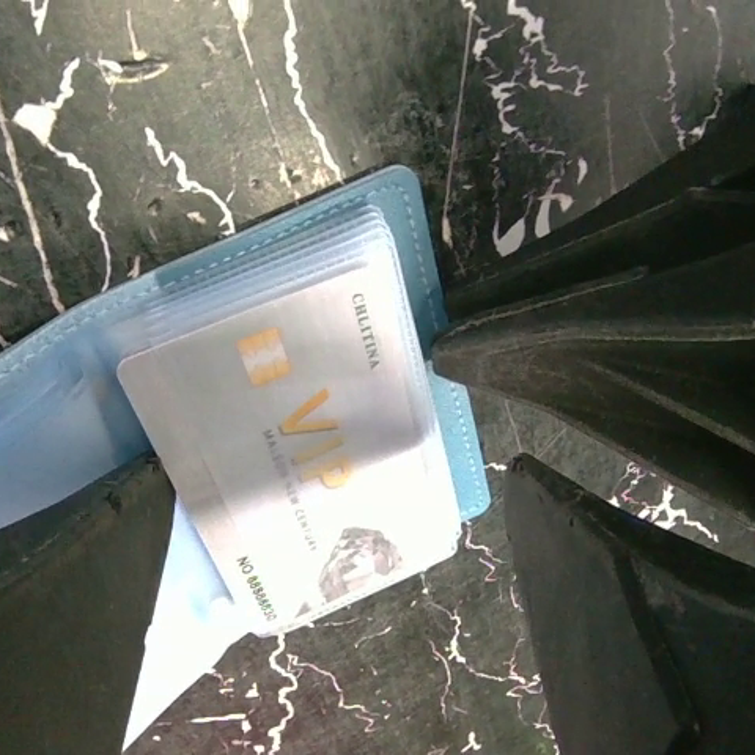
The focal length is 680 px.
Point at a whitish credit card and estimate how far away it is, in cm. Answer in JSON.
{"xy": [279, 397], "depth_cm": 14.1}
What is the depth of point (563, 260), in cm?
13.5
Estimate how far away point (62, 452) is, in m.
0.13
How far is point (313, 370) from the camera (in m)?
0.14
